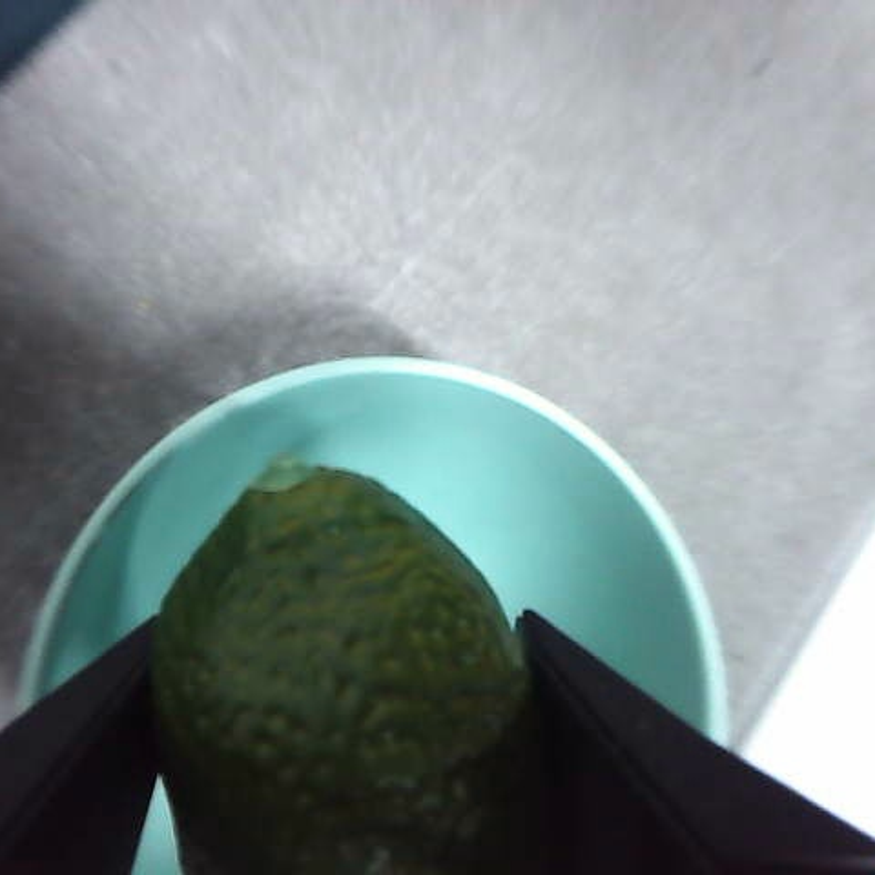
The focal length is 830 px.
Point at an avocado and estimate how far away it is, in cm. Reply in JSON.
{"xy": [341, 679], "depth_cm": 8.5}
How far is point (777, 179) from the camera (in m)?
0.240
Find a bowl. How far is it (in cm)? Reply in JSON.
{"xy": [564, 529], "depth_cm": 17.0}
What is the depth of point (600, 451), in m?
0.153
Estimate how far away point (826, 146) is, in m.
0.246
